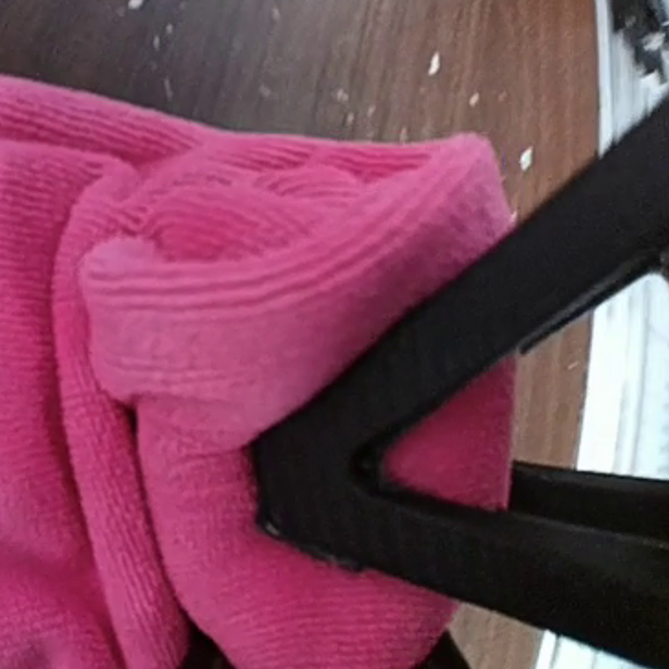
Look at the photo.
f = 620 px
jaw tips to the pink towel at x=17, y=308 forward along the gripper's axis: 1.4 centimetres
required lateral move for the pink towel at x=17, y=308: left
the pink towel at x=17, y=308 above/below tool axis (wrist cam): 5.3 centimetres up
